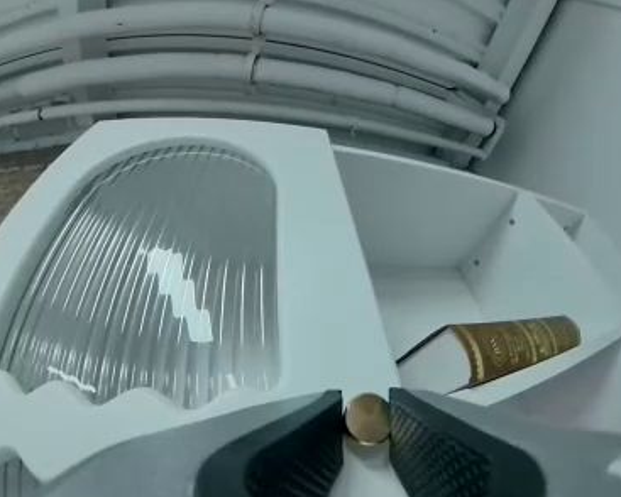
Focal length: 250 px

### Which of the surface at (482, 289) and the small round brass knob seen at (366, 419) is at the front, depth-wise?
The small round brass knob seen at (366, 419)

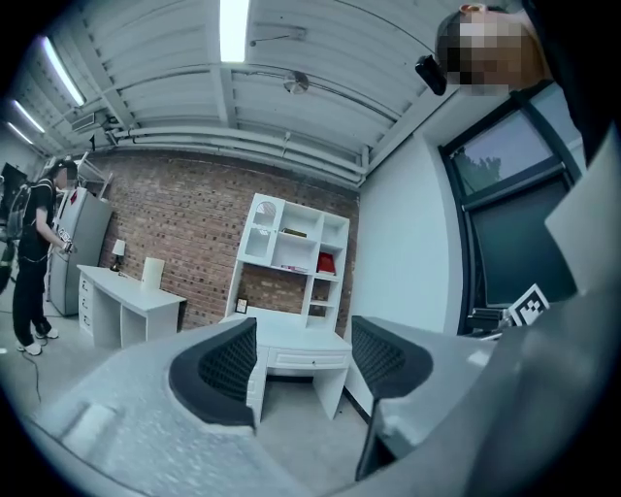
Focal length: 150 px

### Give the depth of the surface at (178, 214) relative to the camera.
Approximately 137.0 cm

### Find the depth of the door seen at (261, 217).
Approximately 131.7 cm

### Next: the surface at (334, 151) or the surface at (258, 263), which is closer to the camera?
The surface at (258, 263)

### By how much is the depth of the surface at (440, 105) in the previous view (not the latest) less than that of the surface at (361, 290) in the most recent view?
75.5 cm

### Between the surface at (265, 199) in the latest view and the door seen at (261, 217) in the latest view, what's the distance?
Approximately 18.8 cm

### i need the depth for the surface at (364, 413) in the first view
Approximately 9.8 cm

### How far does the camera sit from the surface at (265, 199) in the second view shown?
Approximately 133.9 cm

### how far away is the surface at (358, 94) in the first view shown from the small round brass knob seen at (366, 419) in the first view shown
Approximately 93.7 cm

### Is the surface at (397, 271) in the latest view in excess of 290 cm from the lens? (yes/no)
No

